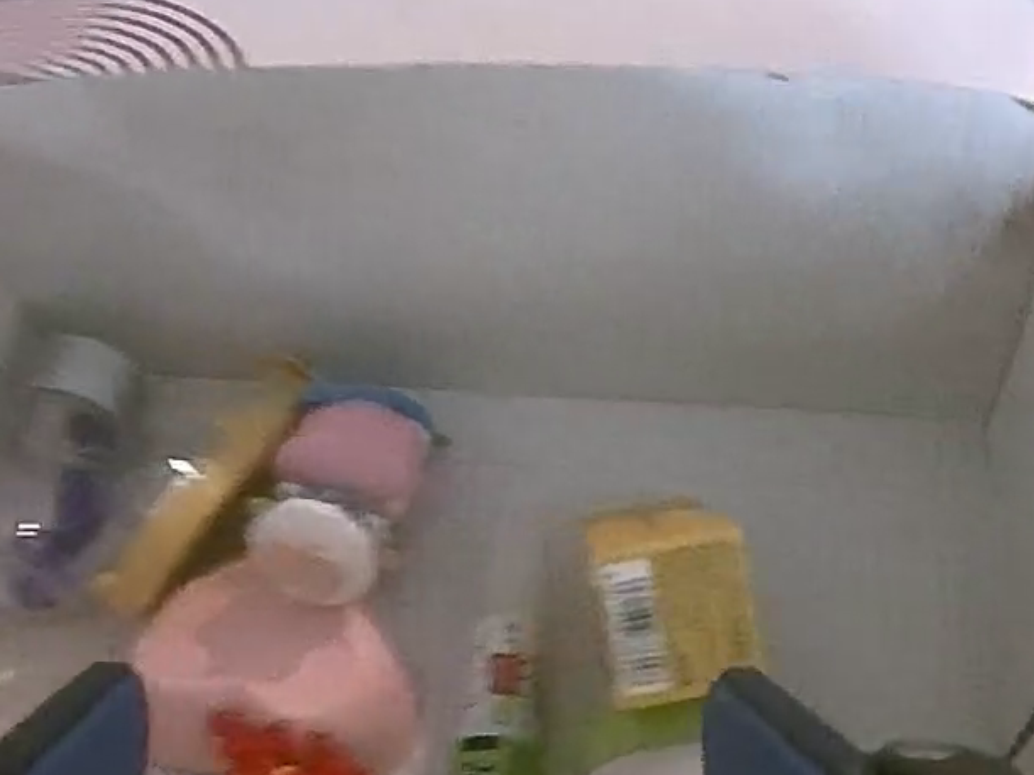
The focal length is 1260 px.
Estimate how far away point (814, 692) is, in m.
0.282
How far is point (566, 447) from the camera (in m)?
0.332
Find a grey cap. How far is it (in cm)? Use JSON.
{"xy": [66, 405], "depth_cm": 32.6}
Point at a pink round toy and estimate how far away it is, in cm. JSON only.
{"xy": [290, 676], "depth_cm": 28.0}
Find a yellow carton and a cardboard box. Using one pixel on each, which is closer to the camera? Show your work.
Yellow carton: at (669, 591), depth ≈ 22.9 cm
Cardboard box: at (1017, 327), depth ≈ 28.6 cm
Depths: 22.9 < 28.6
Closer to the camera: yellow carton
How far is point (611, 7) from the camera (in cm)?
44.4
